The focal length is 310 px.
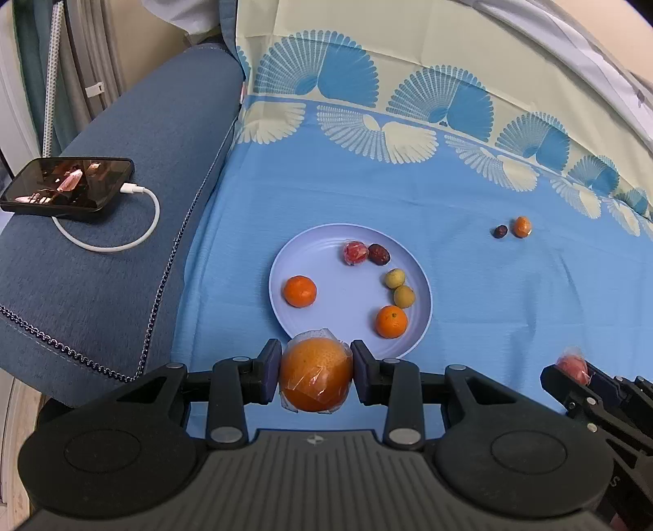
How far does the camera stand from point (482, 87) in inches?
21.07

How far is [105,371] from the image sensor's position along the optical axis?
0.196 metres

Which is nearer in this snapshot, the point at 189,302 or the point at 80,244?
the point at 80,244

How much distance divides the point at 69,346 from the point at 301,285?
0.249 metres

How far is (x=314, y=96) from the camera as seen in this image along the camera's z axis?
57.4 cm

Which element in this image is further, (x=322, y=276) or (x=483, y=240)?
(x=483, y=240)

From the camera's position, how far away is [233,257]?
387mm

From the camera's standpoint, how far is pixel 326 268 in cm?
39.1

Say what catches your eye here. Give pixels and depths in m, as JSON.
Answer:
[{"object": "patterned blue cloth", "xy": [469, 286], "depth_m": 0.406}, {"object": "phone", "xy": [67, 188], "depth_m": 0.205}, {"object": "wrapped red fruit", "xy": [354, 252], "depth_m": 0.384}, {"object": "blue sofa armrest", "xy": [139, 174], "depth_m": 0.267}, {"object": "dark date", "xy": [379, 254], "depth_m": 0.395}]

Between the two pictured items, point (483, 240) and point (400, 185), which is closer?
point (483, 240)

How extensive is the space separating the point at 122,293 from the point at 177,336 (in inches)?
3.63

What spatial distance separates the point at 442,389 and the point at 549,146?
0.876 metres

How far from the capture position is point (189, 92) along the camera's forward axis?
0.386 m

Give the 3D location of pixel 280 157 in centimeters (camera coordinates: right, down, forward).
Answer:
(-6.8, -21.0, 52.6)

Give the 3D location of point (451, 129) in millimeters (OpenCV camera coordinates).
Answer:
(319, -343, 621)

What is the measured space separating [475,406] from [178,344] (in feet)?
1.005

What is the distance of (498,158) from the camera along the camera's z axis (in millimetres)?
621

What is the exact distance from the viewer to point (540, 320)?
378mm
